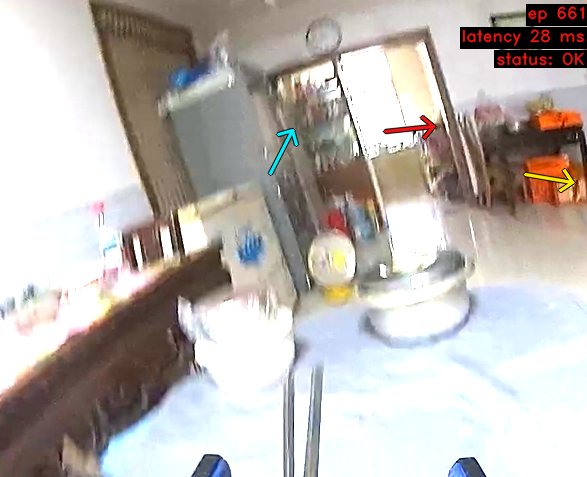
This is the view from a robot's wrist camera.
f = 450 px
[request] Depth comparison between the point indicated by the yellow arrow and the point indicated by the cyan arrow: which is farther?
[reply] The point indicated by the cyan arrow.
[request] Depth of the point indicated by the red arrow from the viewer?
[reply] 4.82 m.
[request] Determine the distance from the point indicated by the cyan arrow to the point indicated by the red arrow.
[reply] 1.61 m.
